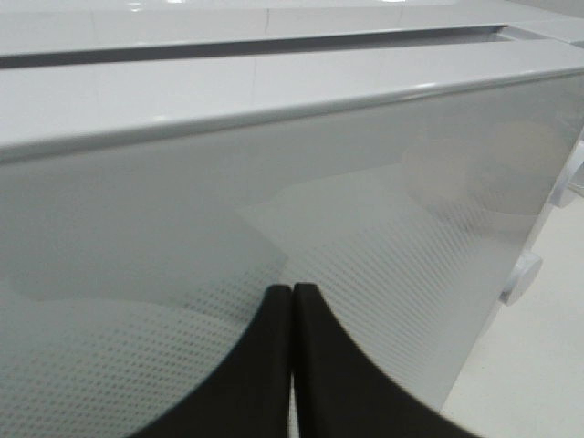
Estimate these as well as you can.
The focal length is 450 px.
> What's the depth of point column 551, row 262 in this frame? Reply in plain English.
0.491 m from the camera.
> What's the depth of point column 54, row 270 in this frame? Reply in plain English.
0.084 m from the camera.
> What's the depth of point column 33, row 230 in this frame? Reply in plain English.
0.078 m from the camera.
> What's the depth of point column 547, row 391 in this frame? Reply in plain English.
0.350 m from the camera.
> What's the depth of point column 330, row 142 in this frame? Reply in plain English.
0.108 m from the camera.
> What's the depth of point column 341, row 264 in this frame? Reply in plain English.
0.134 m from the camera.
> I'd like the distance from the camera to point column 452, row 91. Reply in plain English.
Point column 452, row 91 sits about 0.124 m away.
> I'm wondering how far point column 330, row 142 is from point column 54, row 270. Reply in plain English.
Close to 0.064 m.
